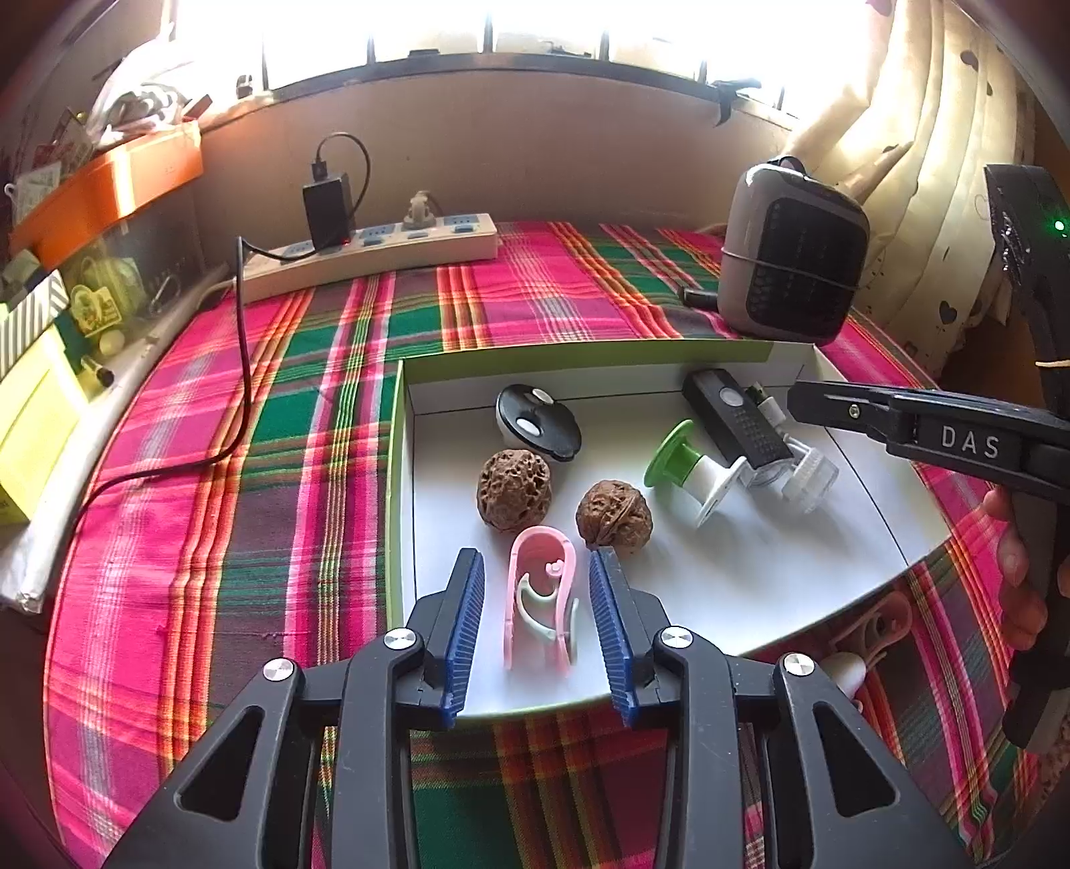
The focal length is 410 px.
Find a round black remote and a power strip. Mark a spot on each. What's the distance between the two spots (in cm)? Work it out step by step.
Round black remote: at (537, 422), depth ≈ 16.9 cm
Power strip: at (375, 251), depth ≈ 30.5 cm
Offset in the image plane ≈ 21.2 cm
Depth offset = 30.5 - 16.9 = 13.6 cm
Total distance = √(offset in the image plane² + depth offset²) = √(21.2² + 13.6²) = 25.2 cm
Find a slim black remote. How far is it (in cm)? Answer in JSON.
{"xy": [736, 418], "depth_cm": 17.5}
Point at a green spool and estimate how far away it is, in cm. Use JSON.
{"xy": [684, 466], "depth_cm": 15.5}
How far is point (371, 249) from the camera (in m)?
0.303
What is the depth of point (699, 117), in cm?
36.7
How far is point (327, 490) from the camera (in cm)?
16.7
